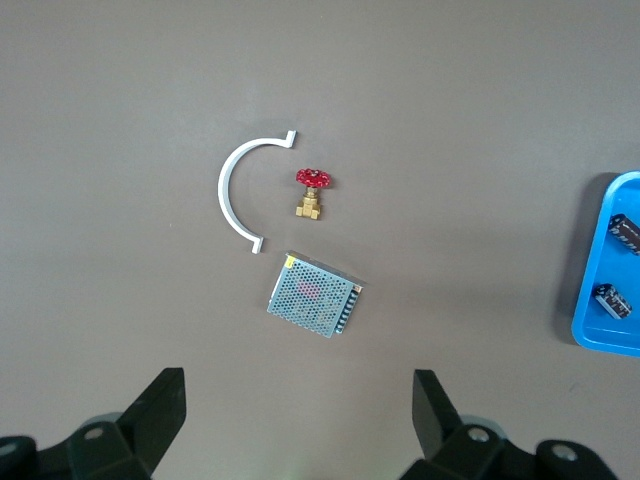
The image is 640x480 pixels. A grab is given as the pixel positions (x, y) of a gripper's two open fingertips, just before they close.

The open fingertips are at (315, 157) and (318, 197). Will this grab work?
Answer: Yes

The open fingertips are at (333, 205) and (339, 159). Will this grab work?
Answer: No

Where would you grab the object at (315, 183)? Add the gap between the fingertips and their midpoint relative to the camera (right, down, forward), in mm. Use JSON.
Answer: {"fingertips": [[313, 192], [316, 162]], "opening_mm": 45, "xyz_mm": [-13, -101, 592]}

